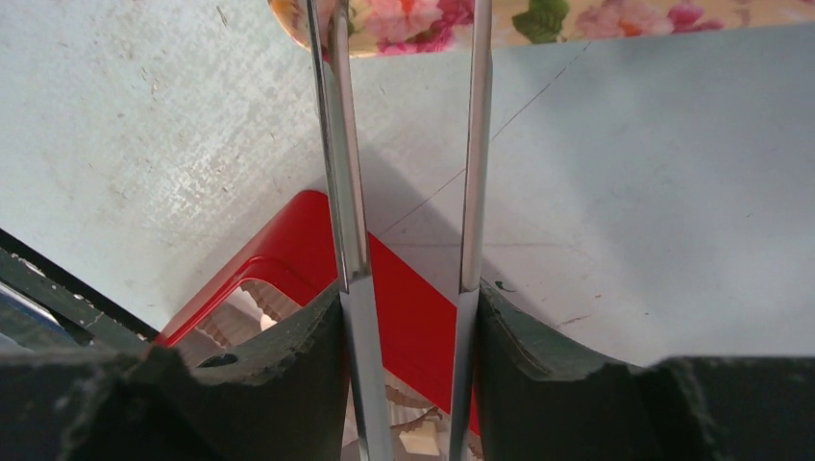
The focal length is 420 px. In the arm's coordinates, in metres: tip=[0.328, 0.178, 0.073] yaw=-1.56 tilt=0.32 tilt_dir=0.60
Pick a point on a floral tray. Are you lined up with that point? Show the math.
Floral tray: at (397, 26)
Going straight down, the gripper lands at: (409, 280)
Error right in the image ≈ -0.014 m
Error up in the image ≈ 0.074 m
Image right, in the arm's axes = (cos(yaw), sin(yaw)) = (cos(-1.56), sin(-1.56)) = (0.011, -1.000)
Image up, in the arm's axes = (-sin(yaw), cos(yaw)) = (1.000, 0.011)
Move = error right * image right + error up * image up = -0.014 * (0.011, -1.000) + 0.074 * (1.000, 0.011) = (0.074, 0.015) m
Goal = tip + move = (0.328, 0.178) + (0.074, 0.015) = (0.402, 0.193) m
Length of the move = sqrt(0.074^2 + 0.015^2) = 0.076 m
Lined up (within 0.02 m)? 0.076 >= 0.02, so no
